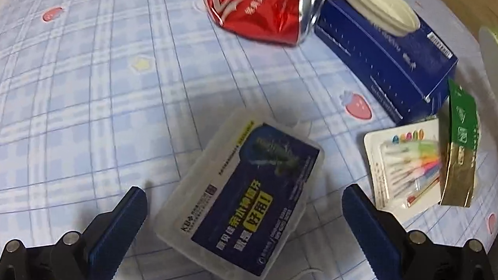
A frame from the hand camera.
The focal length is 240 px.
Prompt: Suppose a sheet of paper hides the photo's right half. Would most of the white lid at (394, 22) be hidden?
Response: yes

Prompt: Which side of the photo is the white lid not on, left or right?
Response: left

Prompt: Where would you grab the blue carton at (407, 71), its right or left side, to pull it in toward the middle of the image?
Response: left

